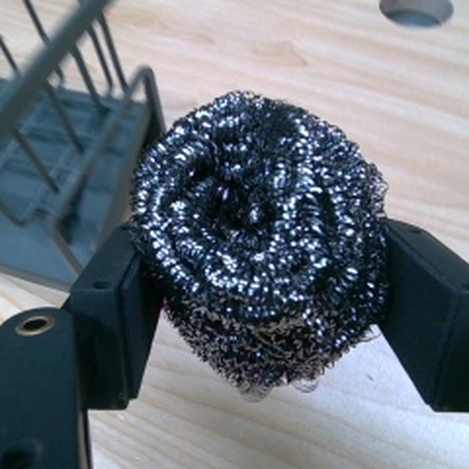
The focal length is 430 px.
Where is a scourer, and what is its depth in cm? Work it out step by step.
Location: (258, 194)
Edge pixels: (170, 317), (358, 152)
Apparent size = √((358 − 170)² + (317 − 152)²) = 250 px
Actual size ≈ 5.1 cm
Depth = focal length × actual size / apparent size = 430 × 5.1 / 250 = 8.8 cm
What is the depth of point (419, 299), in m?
0.082
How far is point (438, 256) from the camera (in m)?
0.083
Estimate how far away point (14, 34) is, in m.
0.309
